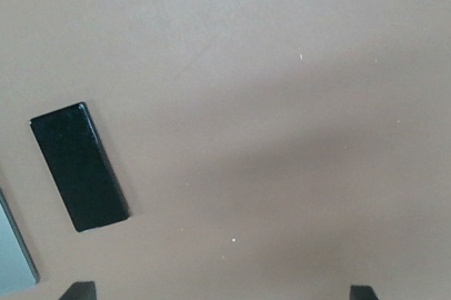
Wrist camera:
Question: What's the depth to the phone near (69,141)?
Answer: 52.8 cm

